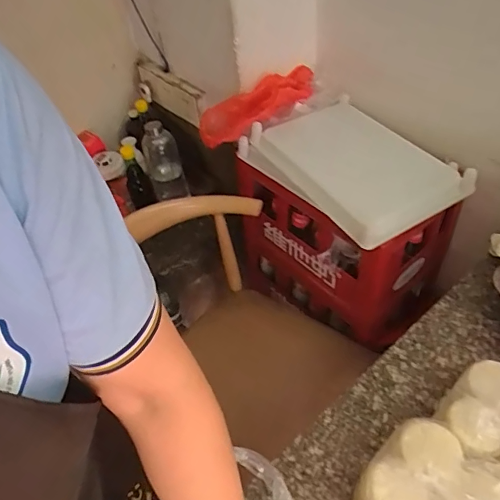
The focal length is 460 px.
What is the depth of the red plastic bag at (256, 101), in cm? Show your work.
Edges: (201, 137), (313, 73)
True size ≈ 28.6 cm
Size in the image = √((313 − 201)² + (137 − 73)²) = 129 px
Depth = focal length × true size ÷ size in the image = 460 × 28.6 ÷ 129 = 102.0 cm
